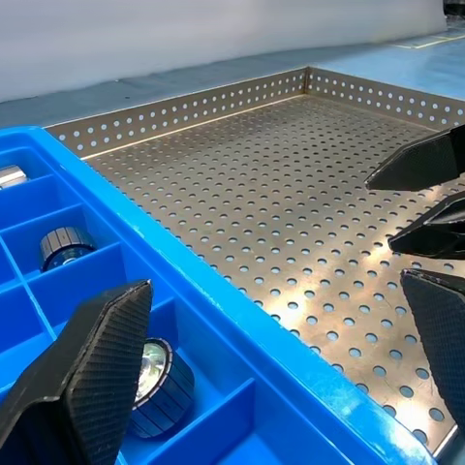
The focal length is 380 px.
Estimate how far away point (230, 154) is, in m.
0.408
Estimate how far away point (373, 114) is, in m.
0.508
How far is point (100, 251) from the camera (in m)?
0.203
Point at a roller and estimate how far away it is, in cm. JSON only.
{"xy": [160, 387], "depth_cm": 14.7}
